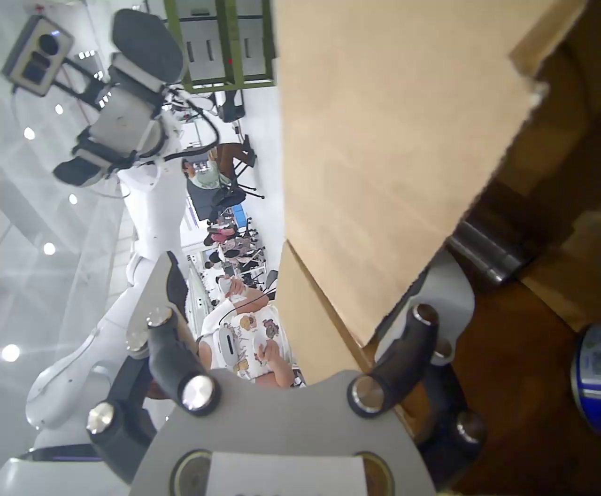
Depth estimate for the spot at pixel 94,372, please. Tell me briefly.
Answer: Looks like 15.7 inches.
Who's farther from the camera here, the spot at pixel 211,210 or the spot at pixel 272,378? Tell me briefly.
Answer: The spot at pixel 211,210 is farther.
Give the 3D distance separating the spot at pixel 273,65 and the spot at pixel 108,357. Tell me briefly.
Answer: Estimated: 76.0 inches.
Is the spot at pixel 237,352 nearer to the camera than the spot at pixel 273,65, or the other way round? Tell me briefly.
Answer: The spot at pixel 237,352, it seems.
